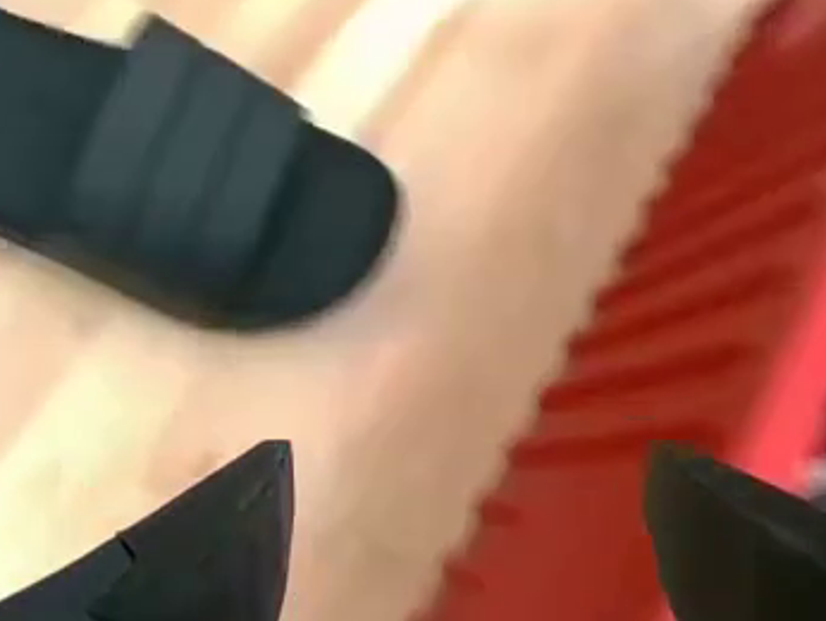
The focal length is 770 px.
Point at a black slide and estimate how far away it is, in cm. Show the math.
Location: (79, 144)
Opposite edges: (5, 237), (91, 40)
Size in pixels = √((91 − 5)² + (237 − 40)²) = 215 px
Physical size ≈ 9.0 cm
Depth = focal length × physical size / size in pixels = 770 × 9.0 / 215 = 32.2 cm
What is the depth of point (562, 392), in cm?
36.4
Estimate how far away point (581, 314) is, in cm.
40.6
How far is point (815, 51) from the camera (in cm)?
31.0
